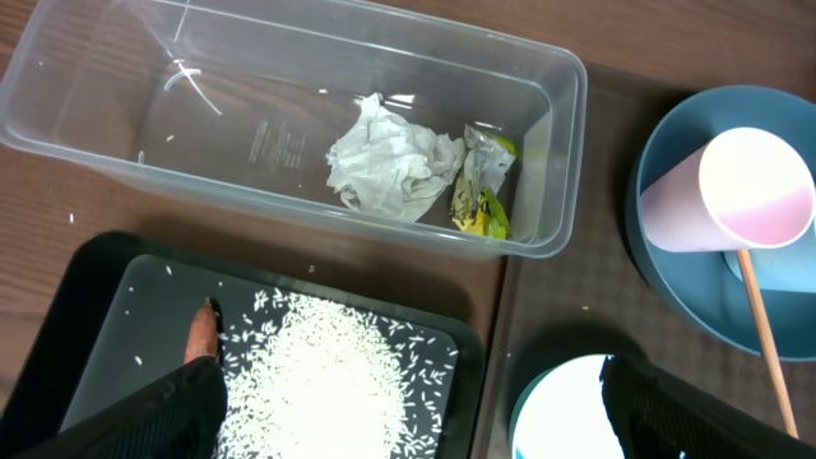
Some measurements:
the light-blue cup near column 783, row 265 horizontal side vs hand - Right.
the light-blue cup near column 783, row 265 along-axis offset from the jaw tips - 16.7 centimetres.
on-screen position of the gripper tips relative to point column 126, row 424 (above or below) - Above.
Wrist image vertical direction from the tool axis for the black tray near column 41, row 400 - Down.
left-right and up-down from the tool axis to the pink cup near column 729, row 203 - 21.1 centimetres to the right / 3.1 centimetres down.
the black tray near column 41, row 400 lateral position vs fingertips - 22.9 centimetres to the left.
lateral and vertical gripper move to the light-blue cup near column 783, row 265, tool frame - 25.1 centimetres to the right / 7.1 centimetres down.
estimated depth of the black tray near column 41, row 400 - 25.5 centimetres.
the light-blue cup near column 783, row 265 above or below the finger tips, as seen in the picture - Above.
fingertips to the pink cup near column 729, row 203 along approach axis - 18.2 centimetres.
